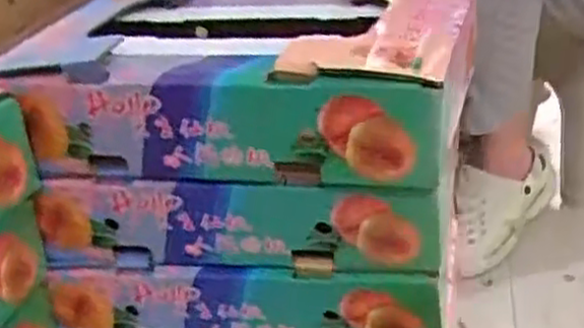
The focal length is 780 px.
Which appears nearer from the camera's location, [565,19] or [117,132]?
[117,132]

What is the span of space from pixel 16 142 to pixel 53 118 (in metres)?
0.036

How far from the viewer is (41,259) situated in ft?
2.482

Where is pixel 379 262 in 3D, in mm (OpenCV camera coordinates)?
(78, 88, 683)

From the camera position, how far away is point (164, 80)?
24.95 inches

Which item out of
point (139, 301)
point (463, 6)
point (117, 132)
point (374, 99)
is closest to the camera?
point (374, 99)

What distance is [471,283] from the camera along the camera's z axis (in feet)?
3.727

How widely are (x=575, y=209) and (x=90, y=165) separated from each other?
87.4 centimetres

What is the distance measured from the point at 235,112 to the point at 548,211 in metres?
0.765

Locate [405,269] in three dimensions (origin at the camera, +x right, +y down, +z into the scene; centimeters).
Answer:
(10.2, 9.4, 68.3)

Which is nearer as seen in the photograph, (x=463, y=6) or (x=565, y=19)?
(x=463, y=6)

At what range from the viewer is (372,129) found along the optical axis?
59.2 centimetres

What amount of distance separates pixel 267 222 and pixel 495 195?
0.571 metres

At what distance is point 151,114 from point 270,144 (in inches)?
4.03

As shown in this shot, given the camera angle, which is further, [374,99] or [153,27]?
[153,27]

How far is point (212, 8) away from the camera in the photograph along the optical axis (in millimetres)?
800

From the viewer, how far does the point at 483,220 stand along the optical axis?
1.140 metres

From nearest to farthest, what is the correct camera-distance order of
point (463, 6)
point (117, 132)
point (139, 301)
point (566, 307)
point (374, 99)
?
point (374, 99) → point (117, 132) → point (139, 301) → point (463, 6) → point (566, 307)

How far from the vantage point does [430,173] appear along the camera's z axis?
614 millimetres

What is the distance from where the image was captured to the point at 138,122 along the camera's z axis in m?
0.662

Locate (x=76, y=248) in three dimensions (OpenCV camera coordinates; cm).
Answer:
(-20.1, 8.0, 74.3)

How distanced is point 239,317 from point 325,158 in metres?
0.204

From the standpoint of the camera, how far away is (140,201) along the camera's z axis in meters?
0.701
